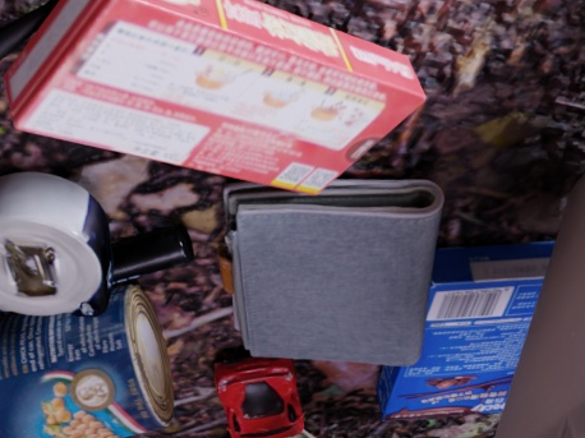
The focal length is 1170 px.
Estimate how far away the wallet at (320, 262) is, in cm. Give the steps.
Edges: (225, 238), (437, 238)
Real span ≈ 10.5 cm
Apparent span = 437 - 225 = 212 px
Depth = focal length × real span / apparent span = 1170 × 10.5 / 212 = 57.9 cm
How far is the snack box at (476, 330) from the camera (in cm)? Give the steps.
Edges: (551, 241), (382, 417)
Real span ≈ 14.1 cm
Apparent span = √((551 - 382)² + (417 - 241)²) = 244 px
Depth = focal length × real span / apparent span = 1170 × 14.1 / 244 = 67.6 cm
